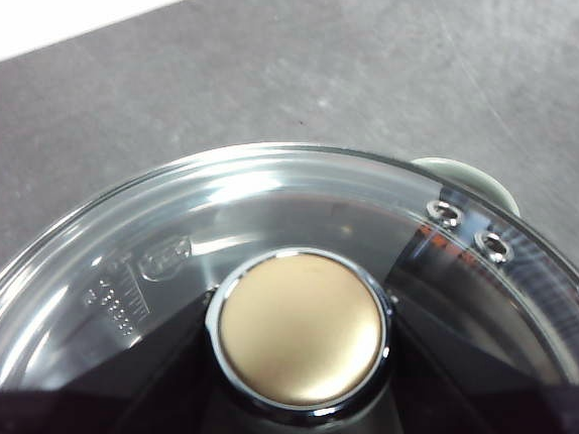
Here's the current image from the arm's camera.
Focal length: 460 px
How far away from the viewer does the round knob near (x=301, y=333) sit? Measure in inches. Digits only.
4
Kindly provide the distance between the surface at (x=362, y=86) and the surface at (x=479, y=392). Measure in inches. Digits only.
18
I'd like to know which is nearer the camera: the surface at (x=487, y=97) or the surface at (x=479, y=392).
surface at (x=479, y=392)
What's the z-distance of the surface at (x=492, y=232) from the camera? Measure in inches. Digits only.
6
